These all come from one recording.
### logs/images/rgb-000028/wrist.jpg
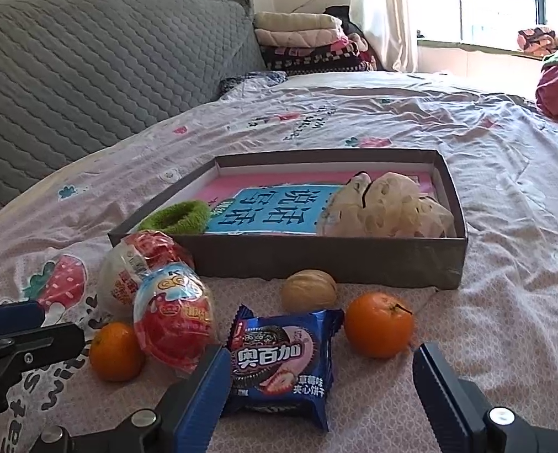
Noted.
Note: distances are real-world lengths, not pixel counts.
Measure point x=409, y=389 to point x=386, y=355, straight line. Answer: 0.9 inches.
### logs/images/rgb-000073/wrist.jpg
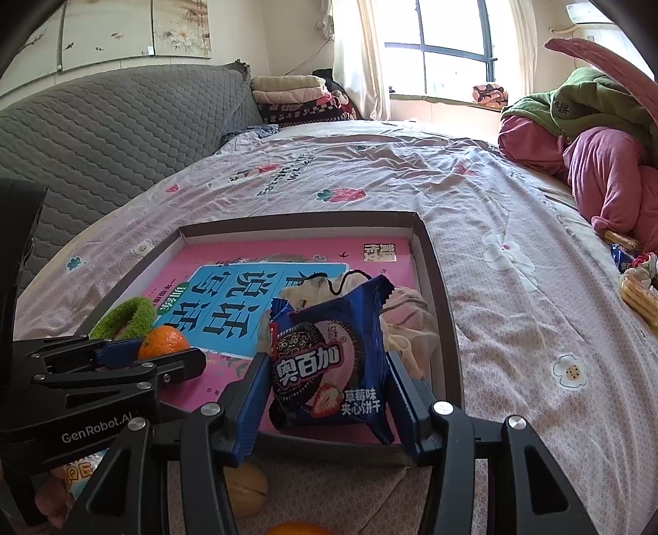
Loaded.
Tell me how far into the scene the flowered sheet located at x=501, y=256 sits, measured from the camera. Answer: 9.0 inches.
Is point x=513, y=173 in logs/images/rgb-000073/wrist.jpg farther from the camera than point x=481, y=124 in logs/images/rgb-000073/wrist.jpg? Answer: Nope.
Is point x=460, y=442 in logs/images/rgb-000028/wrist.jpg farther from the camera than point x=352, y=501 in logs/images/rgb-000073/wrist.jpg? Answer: Nope.
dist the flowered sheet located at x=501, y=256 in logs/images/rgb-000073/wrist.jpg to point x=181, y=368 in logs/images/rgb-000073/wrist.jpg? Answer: 11.4 inches.
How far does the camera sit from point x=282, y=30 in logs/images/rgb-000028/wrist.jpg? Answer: 71.6 inches.
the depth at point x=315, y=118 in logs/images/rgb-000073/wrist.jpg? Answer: 65.4 inches.
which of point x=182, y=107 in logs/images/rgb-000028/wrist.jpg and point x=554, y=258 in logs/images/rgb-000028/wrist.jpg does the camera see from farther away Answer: Point x=182, y=107 in logs/images/rgb-000028/wrist.jpg.
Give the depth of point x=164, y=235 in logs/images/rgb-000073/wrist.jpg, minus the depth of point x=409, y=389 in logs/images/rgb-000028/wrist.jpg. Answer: 8.1 inches.
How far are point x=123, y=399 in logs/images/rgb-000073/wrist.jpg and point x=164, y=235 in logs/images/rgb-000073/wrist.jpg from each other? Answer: 14.1 inches.
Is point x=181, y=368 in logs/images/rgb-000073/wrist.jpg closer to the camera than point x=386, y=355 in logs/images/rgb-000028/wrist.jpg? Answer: Yep.
